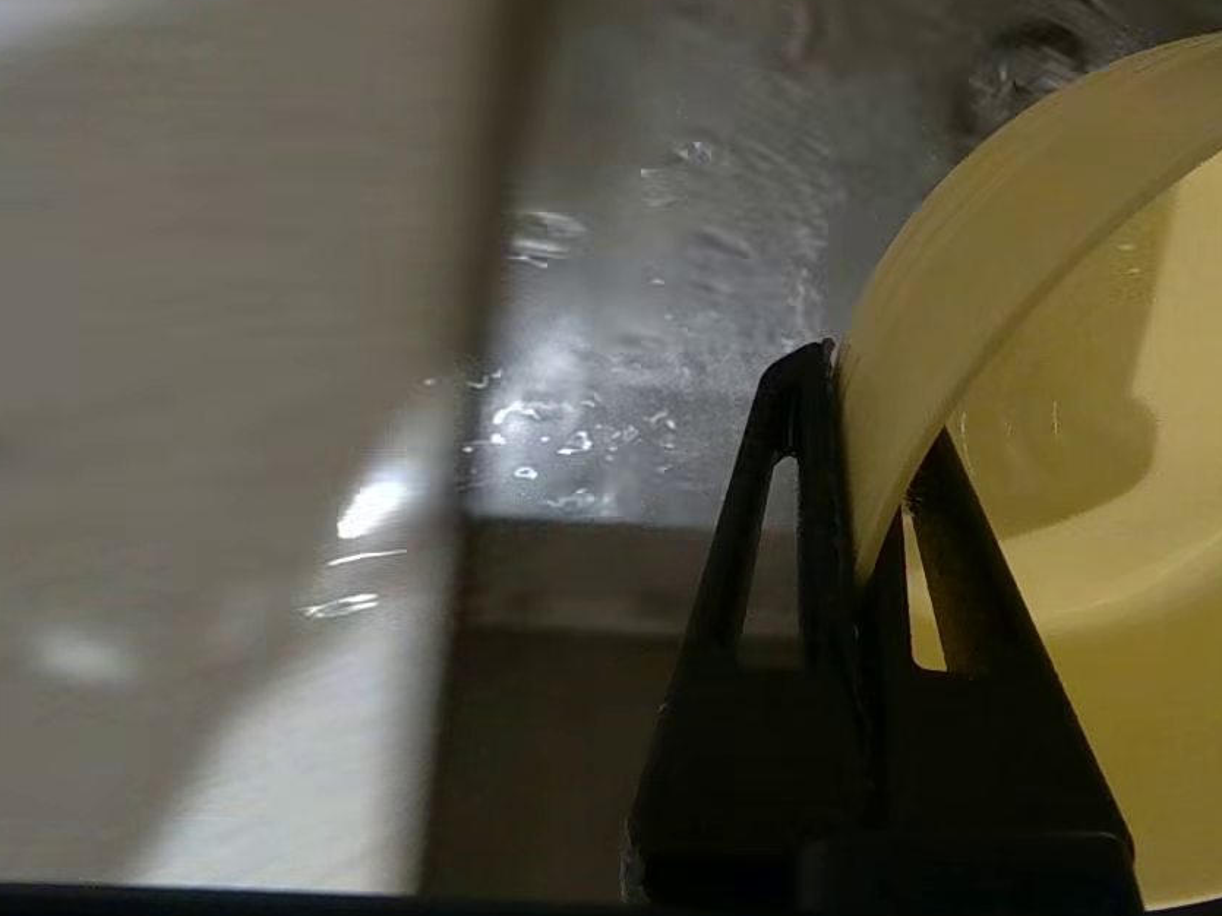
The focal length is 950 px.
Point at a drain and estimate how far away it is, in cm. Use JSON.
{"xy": [1057, 40], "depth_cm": 44.6}
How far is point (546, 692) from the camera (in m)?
0.414
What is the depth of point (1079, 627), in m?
0.169
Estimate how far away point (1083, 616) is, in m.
0.170
